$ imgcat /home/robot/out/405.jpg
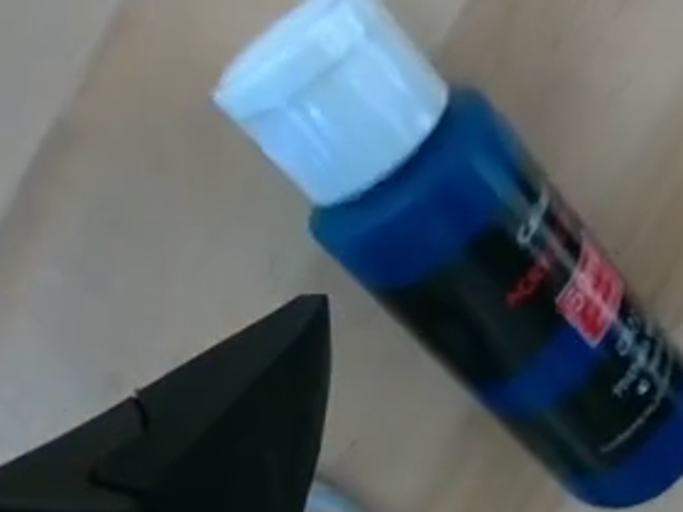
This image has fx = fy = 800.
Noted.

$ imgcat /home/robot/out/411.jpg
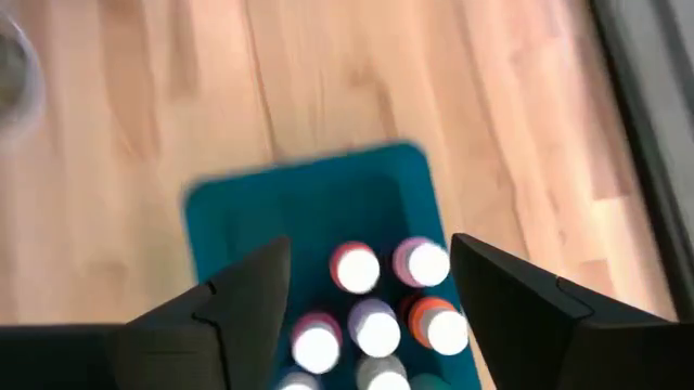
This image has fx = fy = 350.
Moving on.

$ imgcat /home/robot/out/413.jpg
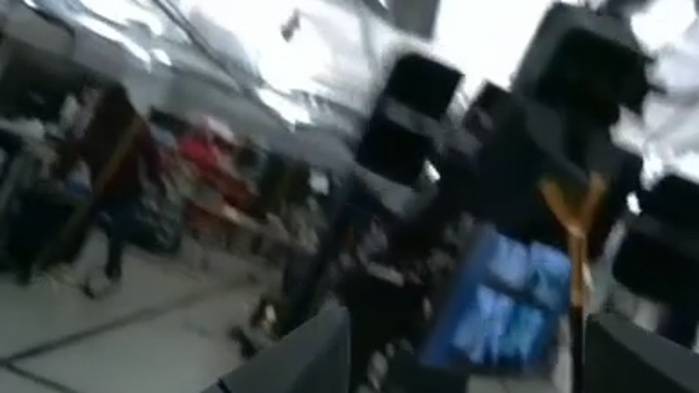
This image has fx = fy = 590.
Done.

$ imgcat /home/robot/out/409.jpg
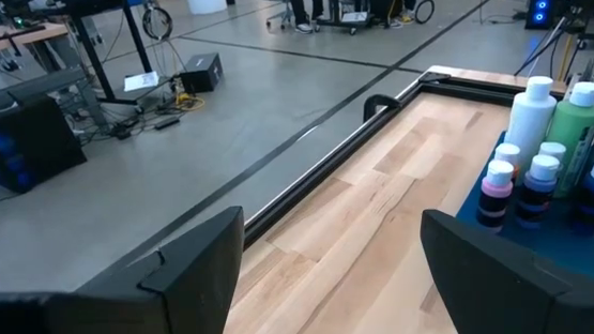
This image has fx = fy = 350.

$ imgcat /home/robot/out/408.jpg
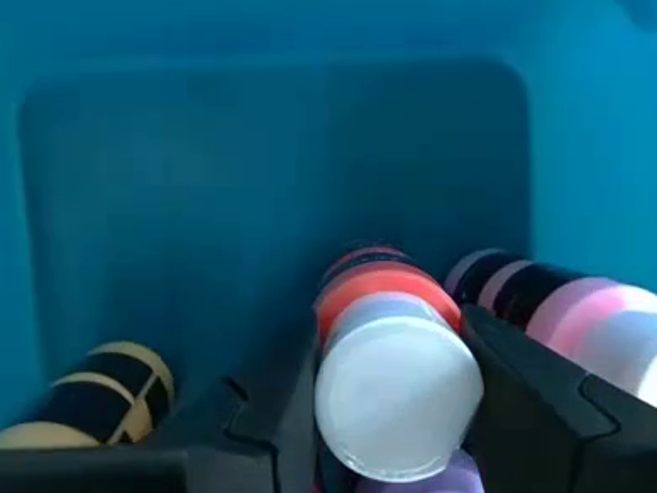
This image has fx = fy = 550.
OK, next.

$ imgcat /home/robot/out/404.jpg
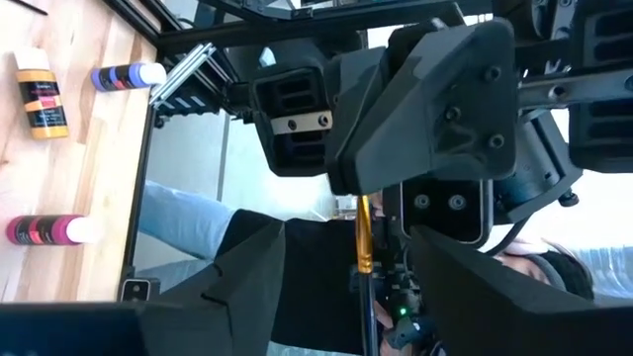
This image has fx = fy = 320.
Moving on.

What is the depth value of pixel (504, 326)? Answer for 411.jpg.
Around 3 in.
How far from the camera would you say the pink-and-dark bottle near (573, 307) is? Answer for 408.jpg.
Around 5 in.
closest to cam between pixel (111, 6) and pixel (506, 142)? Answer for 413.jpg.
Pixel (506, 142).
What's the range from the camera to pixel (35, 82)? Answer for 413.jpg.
Around 167 in.
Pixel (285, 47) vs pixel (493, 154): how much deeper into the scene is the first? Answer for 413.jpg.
Around 176 in.
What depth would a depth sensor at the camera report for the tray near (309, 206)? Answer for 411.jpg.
Around 13 in.
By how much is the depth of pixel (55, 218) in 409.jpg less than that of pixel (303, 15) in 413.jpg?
102 in.
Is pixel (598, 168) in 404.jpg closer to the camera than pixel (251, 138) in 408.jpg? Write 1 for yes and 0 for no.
1
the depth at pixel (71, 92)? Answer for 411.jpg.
Around 13 in.
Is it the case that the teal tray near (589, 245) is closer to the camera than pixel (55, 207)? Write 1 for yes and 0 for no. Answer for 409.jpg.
1
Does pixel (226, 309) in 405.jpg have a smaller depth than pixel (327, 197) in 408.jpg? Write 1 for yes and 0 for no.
1
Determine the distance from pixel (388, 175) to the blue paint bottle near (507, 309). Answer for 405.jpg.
Around 1 in.
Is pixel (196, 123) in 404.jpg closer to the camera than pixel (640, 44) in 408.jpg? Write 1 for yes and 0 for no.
0
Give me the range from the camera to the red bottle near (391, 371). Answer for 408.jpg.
Around 3 in.
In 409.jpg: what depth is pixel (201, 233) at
Around 3 in.
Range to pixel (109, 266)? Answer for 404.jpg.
Around 18 in.
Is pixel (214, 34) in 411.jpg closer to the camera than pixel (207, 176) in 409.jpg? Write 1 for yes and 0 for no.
1
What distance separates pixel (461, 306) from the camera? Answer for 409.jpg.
Around 3 in.
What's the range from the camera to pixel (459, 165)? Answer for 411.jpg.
Around 13 in.
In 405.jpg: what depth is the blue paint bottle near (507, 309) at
Around 4 in.
